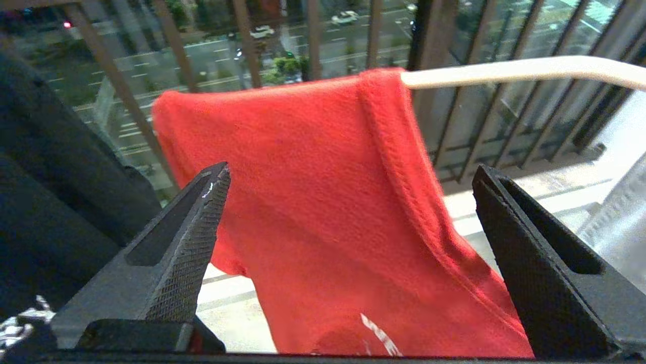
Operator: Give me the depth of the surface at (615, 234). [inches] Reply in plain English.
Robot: As far as I can tell, the surface at (615, 234) is 27.9 in from the camera.
